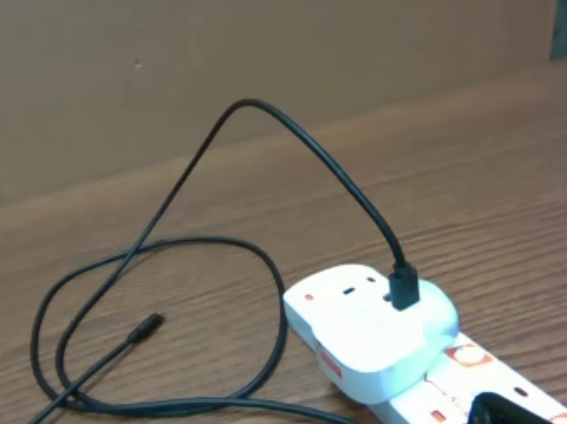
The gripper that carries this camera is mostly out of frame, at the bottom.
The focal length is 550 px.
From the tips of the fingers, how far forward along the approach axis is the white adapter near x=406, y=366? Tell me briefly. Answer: 132 millimeters forward.
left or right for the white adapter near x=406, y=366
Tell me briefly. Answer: My answer: right.
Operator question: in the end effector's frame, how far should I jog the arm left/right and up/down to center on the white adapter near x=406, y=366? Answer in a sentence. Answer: Go 95 millimeters right and 98 millimeters down.
